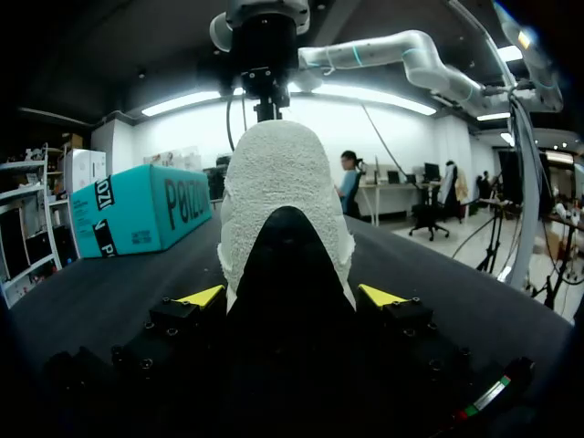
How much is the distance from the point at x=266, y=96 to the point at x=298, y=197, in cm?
16.5 centimetres.
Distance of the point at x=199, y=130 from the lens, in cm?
278.5 centimetres.
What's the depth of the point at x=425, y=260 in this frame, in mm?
178 millimetres.
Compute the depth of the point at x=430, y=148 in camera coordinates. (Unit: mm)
3494 millimetres.
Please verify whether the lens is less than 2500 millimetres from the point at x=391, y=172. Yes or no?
No.
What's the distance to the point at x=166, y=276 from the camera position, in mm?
191 millimetres.
